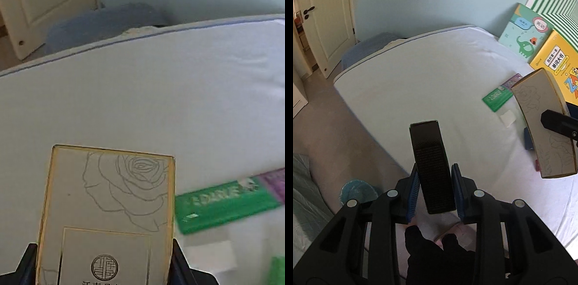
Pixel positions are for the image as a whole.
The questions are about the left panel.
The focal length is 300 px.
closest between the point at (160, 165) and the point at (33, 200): point at (160, 165)
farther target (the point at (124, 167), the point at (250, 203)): point at (250, 203)
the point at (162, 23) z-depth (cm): 110.6
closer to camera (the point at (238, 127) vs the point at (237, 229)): point at (237, 229)
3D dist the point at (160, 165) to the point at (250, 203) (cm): 20.4
